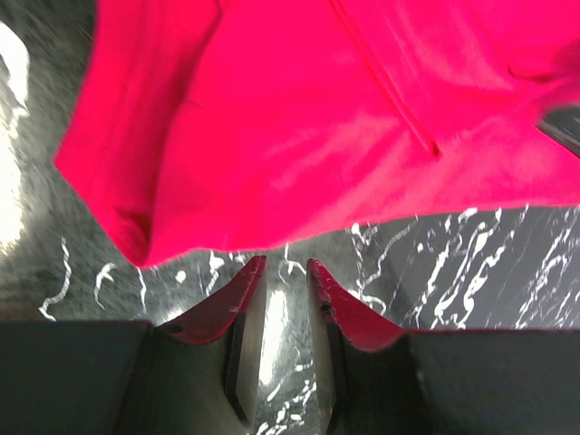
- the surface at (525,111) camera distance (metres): 0.244
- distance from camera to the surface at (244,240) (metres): 0.182
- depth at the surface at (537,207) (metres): 0.342
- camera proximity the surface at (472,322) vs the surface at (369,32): surface at (369,32)
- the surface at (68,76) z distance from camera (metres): 0.135
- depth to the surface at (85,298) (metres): 0.181
